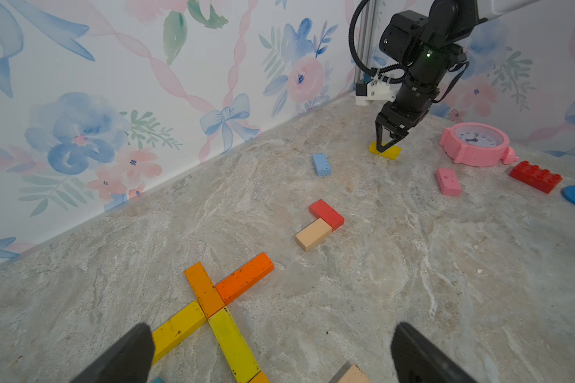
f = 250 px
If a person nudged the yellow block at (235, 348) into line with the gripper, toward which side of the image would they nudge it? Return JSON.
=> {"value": "right"}
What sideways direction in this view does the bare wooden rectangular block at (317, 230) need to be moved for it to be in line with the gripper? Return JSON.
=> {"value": "left"}
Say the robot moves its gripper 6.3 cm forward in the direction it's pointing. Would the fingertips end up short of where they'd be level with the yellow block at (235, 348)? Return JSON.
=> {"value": true}
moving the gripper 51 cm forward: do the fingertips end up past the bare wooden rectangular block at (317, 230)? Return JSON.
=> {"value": true}
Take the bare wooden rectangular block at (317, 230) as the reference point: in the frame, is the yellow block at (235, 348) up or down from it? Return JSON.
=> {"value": "down"}
